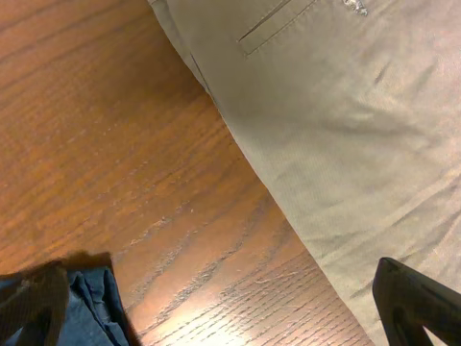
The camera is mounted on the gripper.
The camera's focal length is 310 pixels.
<question>Calculate the gripper-frame translation, excluding approach, that aligns the gripper with the slit back pocket at pixel 273,19.</question>
<answer>Right 1.3 in, up 3.0 in</answer>
<question>Approach-axis distance from fingertips to the slit back pocket at pixel 273,19, please.</question>
<answer>5.5 in</answer>
